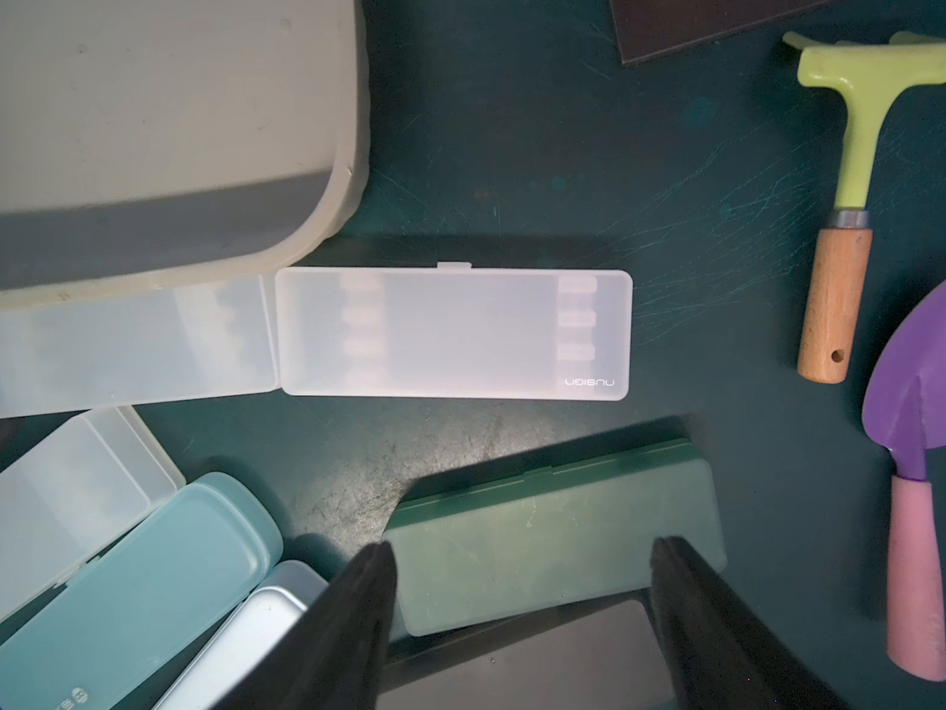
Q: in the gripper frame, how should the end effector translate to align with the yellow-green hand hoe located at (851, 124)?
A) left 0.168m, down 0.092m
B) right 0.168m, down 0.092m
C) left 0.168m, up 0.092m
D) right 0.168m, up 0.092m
D)

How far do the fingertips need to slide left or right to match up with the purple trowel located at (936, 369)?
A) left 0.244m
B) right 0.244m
B)

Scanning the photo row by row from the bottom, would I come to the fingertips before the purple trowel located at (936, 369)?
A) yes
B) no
A)

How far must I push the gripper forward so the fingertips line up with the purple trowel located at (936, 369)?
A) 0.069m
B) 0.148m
B)

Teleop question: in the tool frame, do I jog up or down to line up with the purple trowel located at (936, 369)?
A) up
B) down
B)

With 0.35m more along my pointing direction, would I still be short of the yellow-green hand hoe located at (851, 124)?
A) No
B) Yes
A)

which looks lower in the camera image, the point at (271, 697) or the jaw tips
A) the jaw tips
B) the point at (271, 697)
B)

